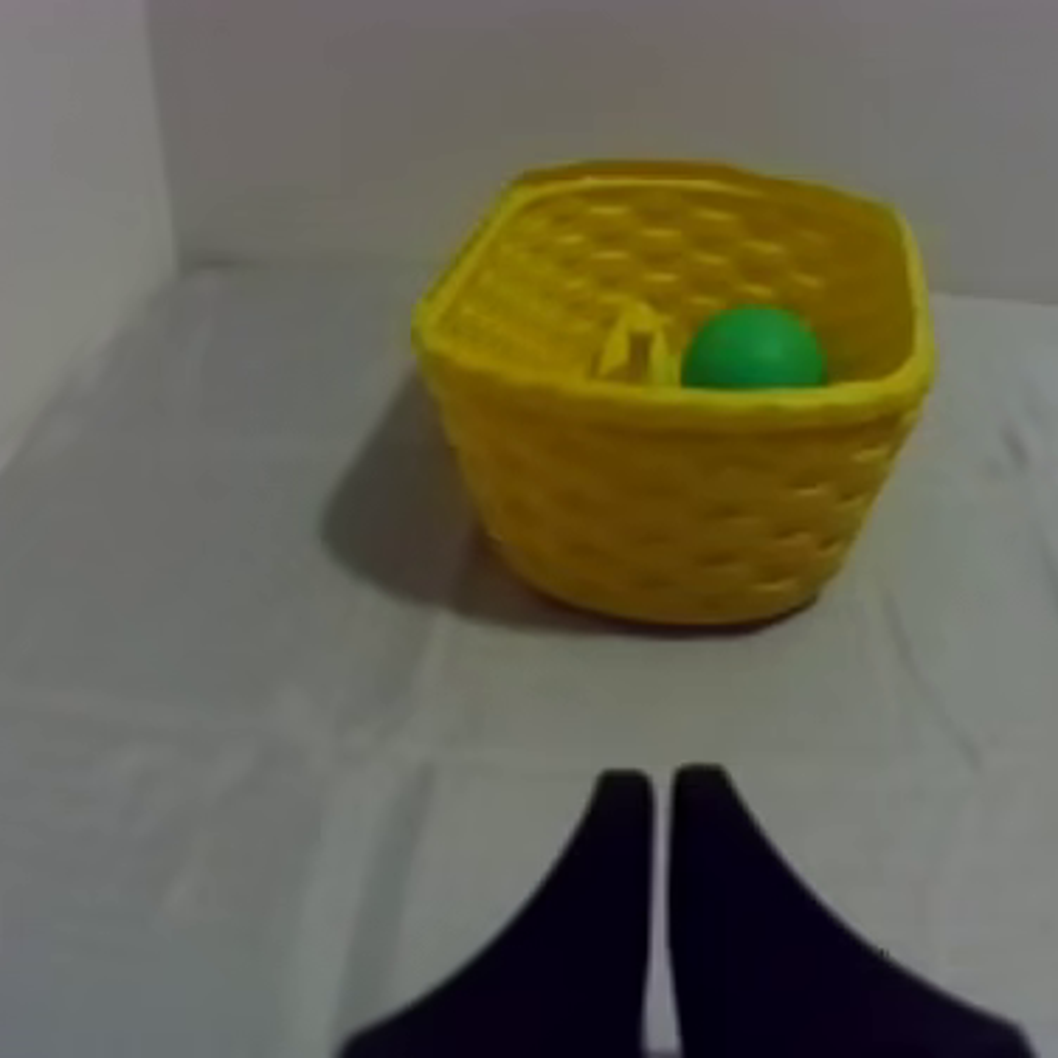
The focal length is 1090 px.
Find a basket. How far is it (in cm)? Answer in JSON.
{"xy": [662, 507], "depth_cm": 37.6}
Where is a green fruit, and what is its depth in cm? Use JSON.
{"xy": [752, 353], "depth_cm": 47.9}
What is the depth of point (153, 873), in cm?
32.9
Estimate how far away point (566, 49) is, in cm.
62.1
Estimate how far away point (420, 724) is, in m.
0.388
